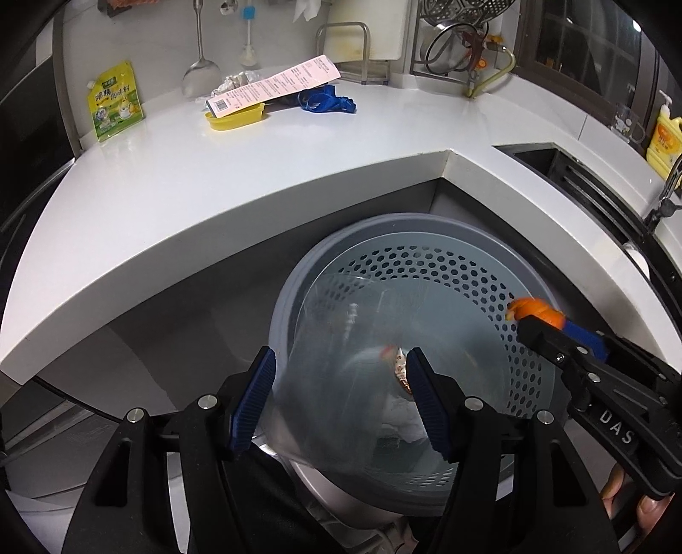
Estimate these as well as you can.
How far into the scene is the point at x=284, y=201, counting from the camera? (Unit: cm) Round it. Looks like 17 centimetres.
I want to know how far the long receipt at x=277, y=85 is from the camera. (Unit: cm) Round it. Around 27 centimetres.
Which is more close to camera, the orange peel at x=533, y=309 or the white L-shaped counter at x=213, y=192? The closer one is the orange peel.
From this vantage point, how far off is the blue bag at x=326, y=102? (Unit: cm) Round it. Roughly 27 centimetres from the viewpoint.
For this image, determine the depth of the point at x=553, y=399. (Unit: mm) 158 millimetres from the camera.
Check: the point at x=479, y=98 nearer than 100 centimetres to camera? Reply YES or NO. YES.
